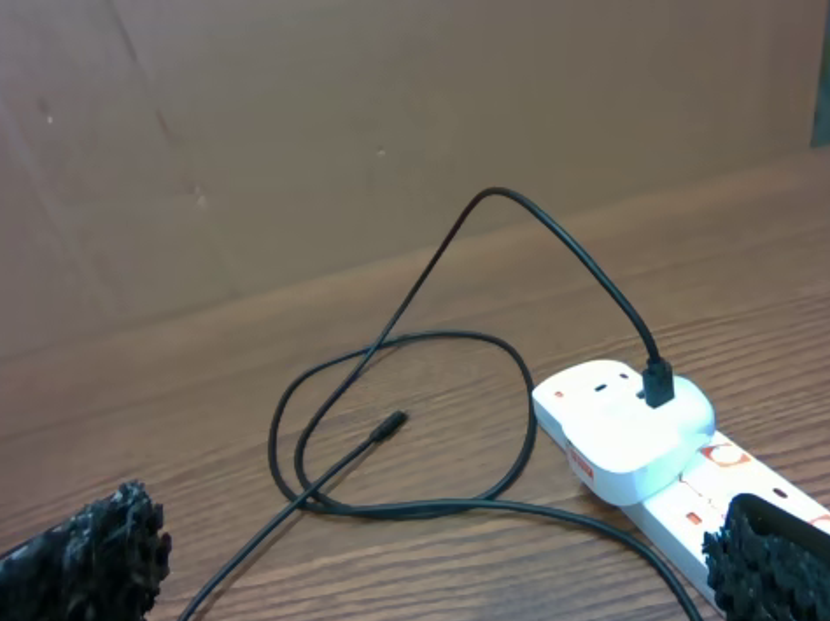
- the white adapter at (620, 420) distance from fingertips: 0.20 meters
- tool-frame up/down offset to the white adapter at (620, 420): 0.09 meters down
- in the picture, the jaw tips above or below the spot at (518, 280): below
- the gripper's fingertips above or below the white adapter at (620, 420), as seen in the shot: below
